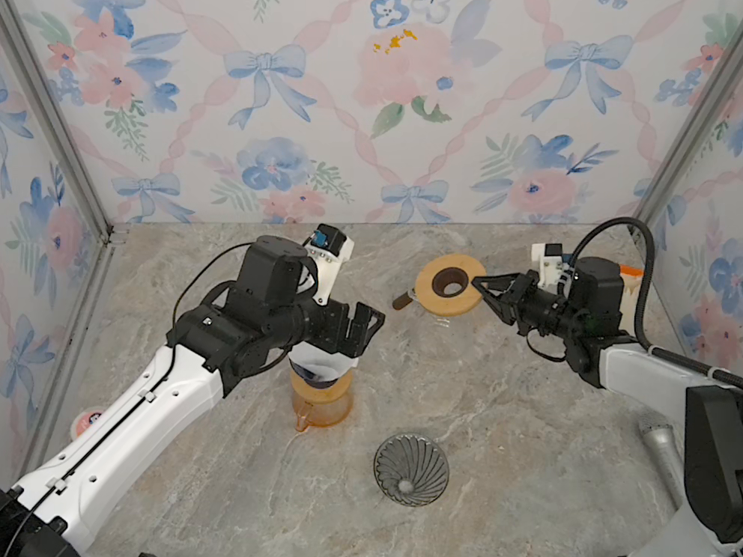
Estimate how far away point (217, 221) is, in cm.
123.7
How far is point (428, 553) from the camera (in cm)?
81.6
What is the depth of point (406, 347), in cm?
104.1
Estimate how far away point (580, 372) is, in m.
0.73
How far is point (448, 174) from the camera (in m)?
1.17
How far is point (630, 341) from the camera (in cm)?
71.4
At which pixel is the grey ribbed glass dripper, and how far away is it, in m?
(411, 469), 0.858 m
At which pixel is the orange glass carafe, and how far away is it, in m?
(317, 402), 0.870 m
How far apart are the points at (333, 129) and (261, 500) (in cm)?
67.8
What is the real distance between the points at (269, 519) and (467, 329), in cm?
49.0
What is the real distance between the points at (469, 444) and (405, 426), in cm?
10.7
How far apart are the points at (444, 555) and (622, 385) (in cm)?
35.8
